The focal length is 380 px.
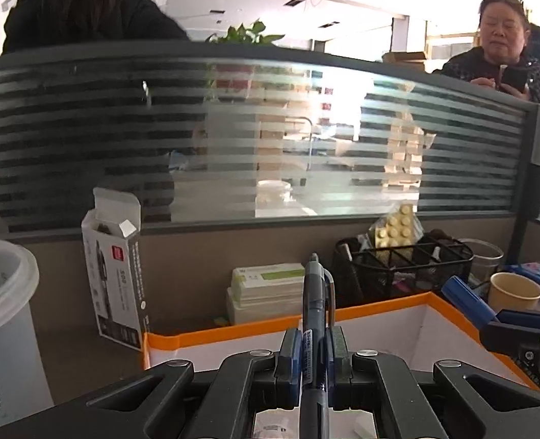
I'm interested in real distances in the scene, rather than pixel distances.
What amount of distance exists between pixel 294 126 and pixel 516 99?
42.4cm

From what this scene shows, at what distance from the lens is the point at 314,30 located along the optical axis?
509.9 centimetres

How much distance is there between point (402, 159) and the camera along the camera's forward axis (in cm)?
52.7

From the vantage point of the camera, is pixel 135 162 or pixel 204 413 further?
pixel 135 162

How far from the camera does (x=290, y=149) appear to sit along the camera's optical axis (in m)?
0.476

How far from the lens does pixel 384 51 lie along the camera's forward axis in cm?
511.2

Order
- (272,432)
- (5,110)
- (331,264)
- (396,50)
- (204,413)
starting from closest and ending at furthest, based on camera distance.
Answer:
1. (204,413)
2. (272,432)
3. (5,110)
4. (331,264)
5. (396,50)

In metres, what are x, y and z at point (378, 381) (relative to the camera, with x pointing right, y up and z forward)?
(0.027, -0.041, 0.087)

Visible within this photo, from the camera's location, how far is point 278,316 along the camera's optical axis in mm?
464

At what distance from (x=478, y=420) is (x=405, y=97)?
51.0 centimetres

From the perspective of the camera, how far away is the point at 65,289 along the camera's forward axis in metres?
0.433

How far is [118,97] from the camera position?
1.300 feet

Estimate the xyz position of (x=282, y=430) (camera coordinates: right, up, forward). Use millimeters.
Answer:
(6, -161, 260)

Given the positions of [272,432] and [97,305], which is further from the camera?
[97,305]

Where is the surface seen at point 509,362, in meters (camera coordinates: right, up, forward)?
(0.204, -0.122, 0.265)

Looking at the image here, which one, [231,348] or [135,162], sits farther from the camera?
[135,162]

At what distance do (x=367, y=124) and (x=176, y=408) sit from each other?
1.558 feet

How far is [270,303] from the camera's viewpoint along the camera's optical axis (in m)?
0.460

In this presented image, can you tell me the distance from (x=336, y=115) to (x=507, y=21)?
91.0 centimetres

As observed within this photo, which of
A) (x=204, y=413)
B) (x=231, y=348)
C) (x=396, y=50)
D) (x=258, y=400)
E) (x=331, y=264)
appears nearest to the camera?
(x=204, y=413)

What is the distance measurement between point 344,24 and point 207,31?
196.9 cm

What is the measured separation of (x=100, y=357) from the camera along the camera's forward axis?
40.4cm

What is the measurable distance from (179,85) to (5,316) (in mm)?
309
